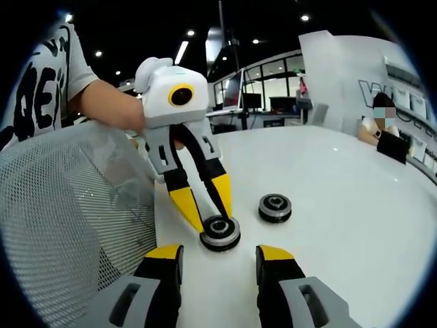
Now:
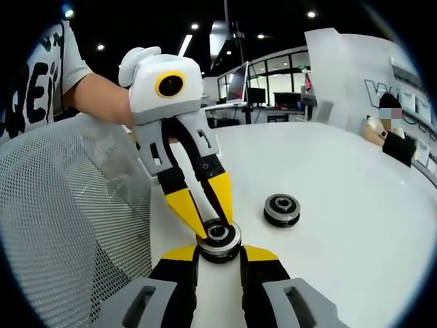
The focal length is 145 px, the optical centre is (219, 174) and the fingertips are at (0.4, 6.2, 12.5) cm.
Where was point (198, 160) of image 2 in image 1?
[203, 163]
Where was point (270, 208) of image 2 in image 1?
[263, 205]
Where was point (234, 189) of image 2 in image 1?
[233, 189]
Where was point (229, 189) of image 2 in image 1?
[229, 188]
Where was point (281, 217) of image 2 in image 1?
[274, 214]
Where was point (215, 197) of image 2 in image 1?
[217, 195]
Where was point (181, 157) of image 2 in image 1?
[186, 160]
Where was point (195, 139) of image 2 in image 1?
[201, 144]
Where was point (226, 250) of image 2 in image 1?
[226, 241]
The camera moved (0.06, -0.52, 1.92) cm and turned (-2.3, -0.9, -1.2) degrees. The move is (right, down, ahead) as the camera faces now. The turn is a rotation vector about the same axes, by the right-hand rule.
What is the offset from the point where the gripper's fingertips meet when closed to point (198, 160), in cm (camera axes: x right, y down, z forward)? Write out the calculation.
Match in image 1: (203, 163)
Lens distortion: small
Without the rotation = (203, 163) rotated by (2.3, 0.9, 1.2) degrees = (206, 157)
Shift in x = 206 − 198 = 8 px, too small to triangulate
Estimated depth ≈ 13.4 cm
Right of the camera = (x − centre x) × depth ÷ focal length = (198 − 219) × 13.4 ÷ 145 = -1.9 cm
Down from the camera = (y − centre y) × depth ÷ focal length = (160 − 174) × 13.4 ÷ 145 = -1.3 cm
From the fingertips = (right, down, depth) − fingertips = (-1.9, -1.3, 13.4) − (0.4, 6.2, 12.5) = (-2.3, -7.5, 0.9) cm
Would the fingertips close on that exact spot? no
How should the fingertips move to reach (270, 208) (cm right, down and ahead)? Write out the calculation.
Match in image 1: (263, 205)
Lens distortion: small
Without the rotation = (263, 205) rotated by (2.3, 0.9, 1.2) degrees = (265, 200)
Shift in y = 200 − 208 = -8 px, too small to triangulate
Estimated depth ≈ 14.7 cm
Right of the camera ≈ 5.4 cm
Down from the camera ≈ 3.7 cm
From the fingertips = (right, down, depth) − fingertips = (5.4, 3.7, 14.7) − (0.4, 6.2, 12.5) = (5.0, -2.5, 2.2) cm
Would the fingertips close on that exact spot? no
